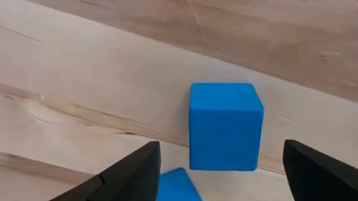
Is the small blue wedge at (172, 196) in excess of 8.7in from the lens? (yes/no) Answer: no
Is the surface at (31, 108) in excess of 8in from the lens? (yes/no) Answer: no
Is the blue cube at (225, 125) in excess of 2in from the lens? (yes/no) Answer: yes
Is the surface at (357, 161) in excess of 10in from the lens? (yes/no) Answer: no
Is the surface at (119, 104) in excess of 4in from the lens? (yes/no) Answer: yes
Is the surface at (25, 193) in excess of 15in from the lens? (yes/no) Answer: no
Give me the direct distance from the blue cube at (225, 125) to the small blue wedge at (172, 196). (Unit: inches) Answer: 2.8
